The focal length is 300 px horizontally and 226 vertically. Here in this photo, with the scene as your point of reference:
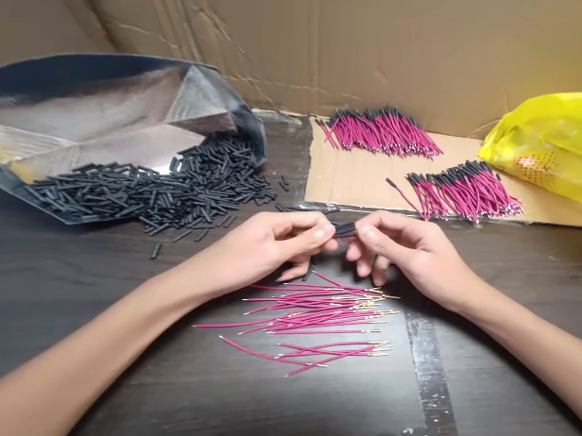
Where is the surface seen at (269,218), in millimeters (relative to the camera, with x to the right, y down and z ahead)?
(-14, 1, 249)

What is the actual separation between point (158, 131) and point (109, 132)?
1.63 inches

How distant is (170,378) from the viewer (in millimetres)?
231

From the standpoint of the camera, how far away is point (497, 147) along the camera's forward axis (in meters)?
0.37

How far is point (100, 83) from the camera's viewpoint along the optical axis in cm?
32.2

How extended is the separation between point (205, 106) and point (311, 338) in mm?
332

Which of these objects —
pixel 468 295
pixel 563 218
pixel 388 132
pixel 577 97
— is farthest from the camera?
pixel 388 132

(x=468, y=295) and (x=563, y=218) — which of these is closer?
(x=468, y=295)

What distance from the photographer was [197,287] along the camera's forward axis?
218mm

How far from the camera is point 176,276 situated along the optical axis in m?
0.23

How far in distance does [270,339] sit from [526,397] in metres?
0.21

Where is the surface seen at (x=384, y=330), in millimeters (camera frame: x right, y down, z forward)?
(78, 127, 234)

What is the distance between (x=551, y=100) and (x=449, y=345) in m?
0.38

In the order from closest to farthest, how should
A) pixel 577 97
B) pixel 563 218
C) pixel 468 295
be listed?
1. pixel 468 295
2. pixel 577 97
3. pixel 563 218

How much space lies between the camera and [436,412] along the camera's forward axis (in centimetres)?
18.7

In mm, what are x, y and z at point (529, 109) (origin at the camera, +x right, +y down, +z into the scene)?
(303, -188, 331)

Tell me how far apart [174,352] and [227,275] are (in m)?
0.09

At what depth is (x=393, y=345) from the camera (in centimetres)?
22.5

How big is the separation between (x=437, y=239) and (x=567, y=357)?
0.14 metres

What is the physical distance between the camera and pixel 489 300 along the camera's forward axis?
0.624 ft

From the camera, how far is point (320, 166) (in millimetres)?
383

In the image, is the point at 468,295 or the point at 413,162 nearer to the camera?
the point at 468,295
